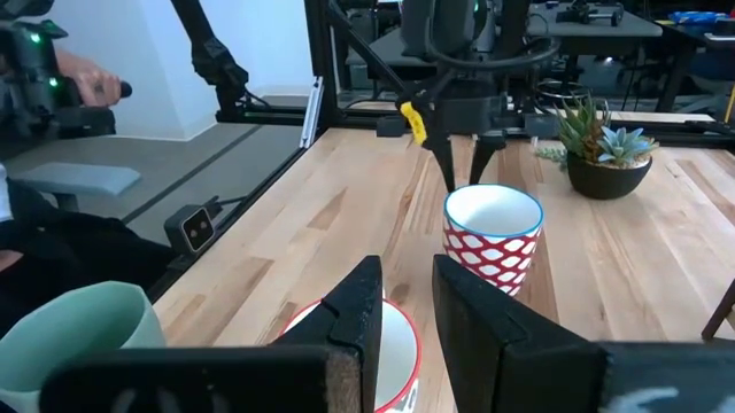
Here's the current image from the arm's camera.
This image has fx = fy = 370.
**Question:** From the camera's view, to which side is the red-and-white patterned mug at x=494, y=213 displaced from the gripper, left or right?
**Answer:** right

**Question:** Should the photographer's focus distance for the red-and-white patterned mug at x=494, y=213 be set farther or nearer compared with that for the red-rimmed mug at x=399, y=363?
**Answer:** farther

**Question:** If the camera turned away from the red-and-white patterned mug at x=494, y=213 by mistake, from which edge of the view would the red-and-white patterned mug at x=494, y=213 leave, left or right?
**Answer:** right

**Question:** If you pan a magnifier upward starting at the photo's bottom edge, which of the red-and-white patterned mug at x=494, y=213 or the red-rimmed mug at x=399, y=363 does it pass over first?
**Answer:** the red-rimmed mug

